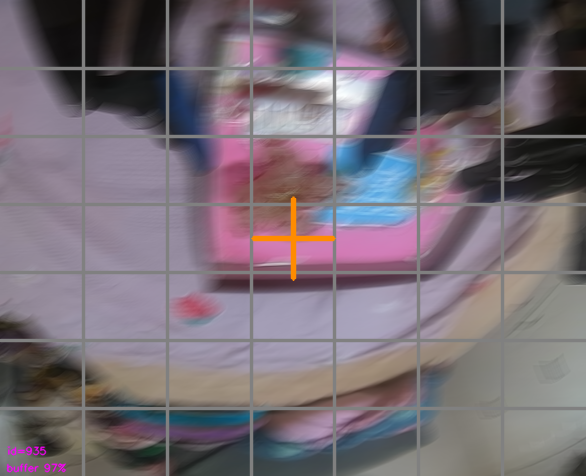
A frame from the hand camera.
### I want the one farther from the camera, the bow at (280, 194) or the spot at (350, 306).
the spot at (350, 306)

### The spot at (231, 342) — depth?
0.384 m

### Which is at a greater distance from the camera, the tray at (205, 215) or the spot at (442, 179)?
the spot at (442, 179)

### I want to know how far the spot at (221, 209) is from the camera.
0.215 m

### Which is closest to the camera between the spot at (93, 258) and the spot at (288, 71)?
the spot at (288, 71)

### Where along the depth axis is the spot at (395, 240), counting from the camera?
0.294 m

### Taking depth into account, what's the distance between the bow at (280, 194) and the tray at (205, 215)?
0.060 m

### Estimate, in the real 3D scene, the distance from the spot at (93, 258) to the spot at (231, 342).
0.261 m

